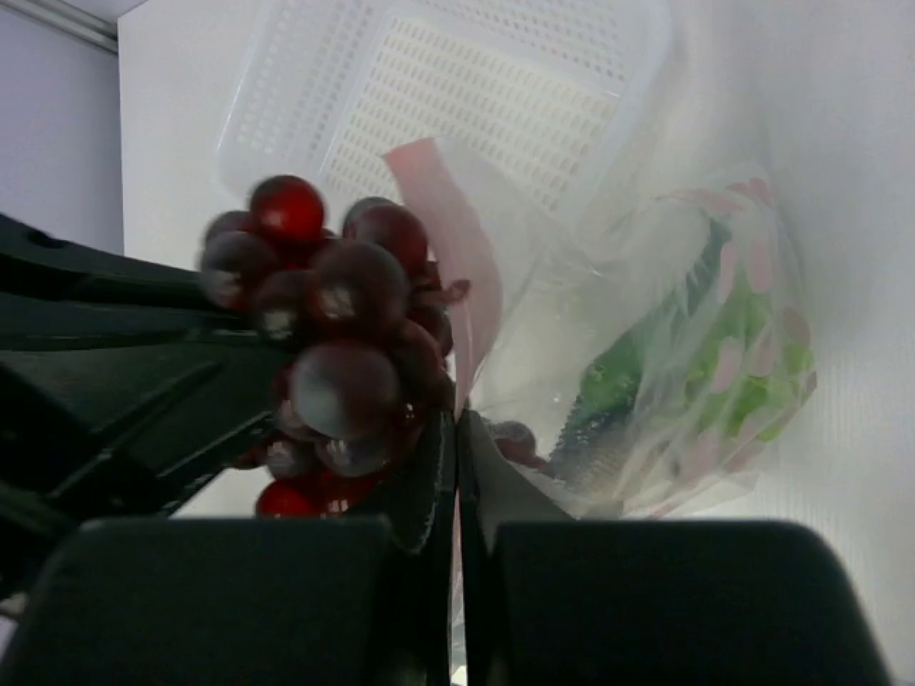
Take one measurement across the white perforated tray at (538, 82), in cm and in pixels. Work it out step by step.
Actual size ≈ 36.2 cm
Edge pixels: (230, 111), (648, 111)
Size in pixels = 648 - 230 = 418 px
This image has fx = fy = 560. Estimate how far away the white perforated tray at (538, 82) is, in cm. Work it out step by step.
Depth = focal length × actual size / size in pixels = 560 × 36.2 / 418 = 48.5 cm
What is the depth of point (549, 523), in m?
0.035
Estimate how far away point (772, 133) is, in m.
0.376
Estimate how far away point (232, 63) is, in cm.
64.4
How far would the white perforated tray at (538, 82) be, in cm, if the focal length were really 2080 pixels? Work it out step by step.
Depth = focal length × actual size / size in pixels = 2080 × 36.2 / 418 = 180.1 cm
